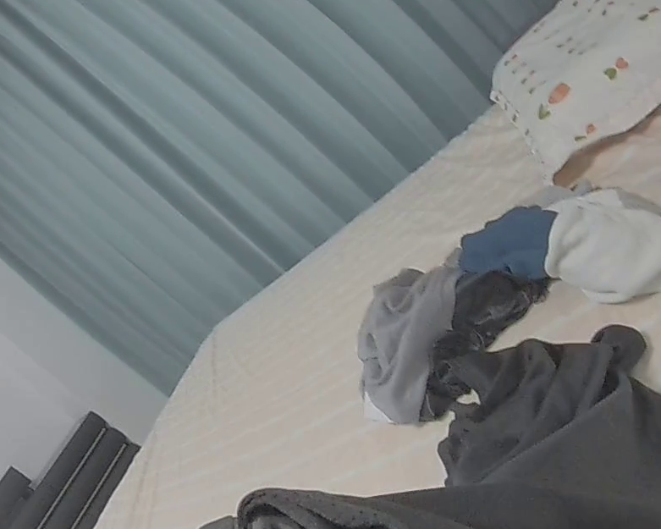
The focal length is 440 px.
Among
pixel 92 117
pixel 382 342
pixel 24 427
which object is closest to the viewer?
pixel 382 342

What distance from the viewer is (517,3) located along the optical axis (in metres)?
1.376

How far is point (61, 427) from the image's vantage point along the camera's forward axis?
2.619 meters

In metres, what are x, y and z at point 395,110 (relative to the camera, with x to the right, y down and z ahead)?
(0.259, -0.582, 1.657)

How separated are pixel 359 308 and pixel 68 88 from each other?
1797 mm

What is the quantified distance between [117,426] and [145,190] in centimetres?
174.5

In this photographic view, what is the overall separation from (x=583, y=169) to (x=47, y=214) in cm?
264.8

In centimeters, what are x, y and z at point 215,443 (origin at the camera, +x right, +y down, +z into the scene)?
(-28.7, 46.7, 105.5)

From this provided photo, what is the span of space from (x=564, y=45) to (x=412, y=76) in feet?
2.430

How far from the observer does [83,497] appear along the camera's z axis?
2.259 meters

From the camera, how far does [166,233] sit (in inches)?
86.41

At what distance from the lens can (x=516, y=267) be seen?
595 mm

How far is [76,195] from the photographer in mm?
2161

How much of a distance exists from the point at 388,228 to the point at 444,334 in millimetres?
682

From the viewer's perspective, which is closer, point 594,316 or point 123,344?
point 594,316

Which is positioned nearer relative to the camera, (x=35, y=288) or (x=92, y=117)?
(x=92, y=117)

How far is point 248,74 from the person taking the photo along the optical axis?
1.665 m

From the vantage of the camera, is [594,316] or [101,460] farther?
[101,460]

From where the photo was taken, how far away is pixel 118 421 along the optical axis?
2731 millimetres

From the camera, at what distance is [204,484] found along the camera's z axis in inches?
36.11

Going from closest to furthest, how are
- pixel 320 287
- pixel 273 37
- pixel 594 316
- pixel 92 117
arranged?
pixel 594 316 < pixel 320 287 < pixel 273 37 < pixel 92 117

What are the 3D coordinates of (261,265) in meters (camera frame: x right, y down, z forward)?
(-0.341, 0.004, 2.191)

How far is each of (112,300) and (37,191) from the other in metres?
0.840
